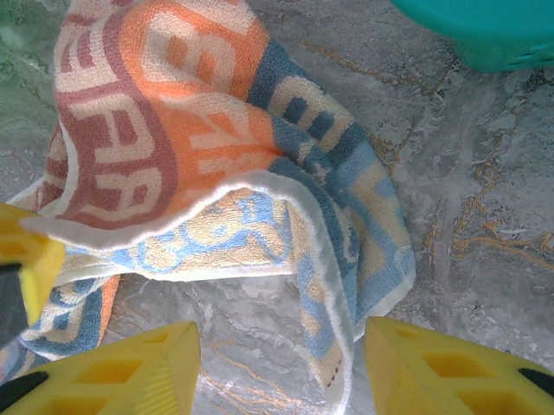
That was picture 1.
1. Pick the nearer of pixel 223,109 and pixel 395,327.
Pixel 395,327.
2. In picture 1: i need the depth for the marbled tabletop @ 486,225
Approximately 6.1 inches.
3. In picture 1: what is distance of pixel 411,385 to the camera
Approximately 2.5 inches.
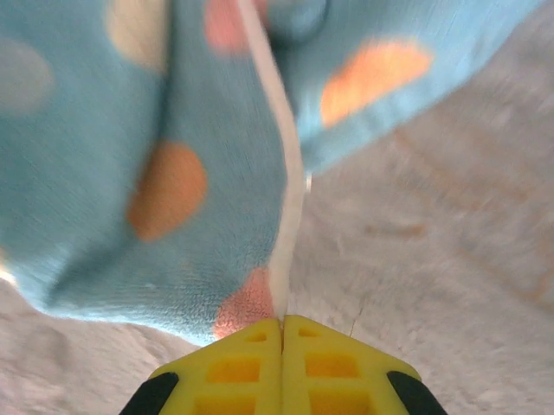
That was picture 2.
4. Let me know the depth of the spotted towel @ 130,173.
Approximately 5.6 inches.
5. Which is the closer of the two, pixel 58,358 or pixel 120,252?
Pixel 120,252.
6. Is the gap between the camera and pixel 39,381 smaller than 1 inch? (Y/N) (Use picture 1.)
N.
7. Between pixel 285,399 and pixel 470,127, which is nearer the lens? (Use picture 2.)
Pixel 285,399.
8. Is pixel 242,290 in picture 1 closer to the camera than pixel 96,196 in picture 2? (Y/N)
N.
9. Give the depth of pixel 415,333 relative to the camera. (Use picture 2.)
Approximately 5.1 inches.
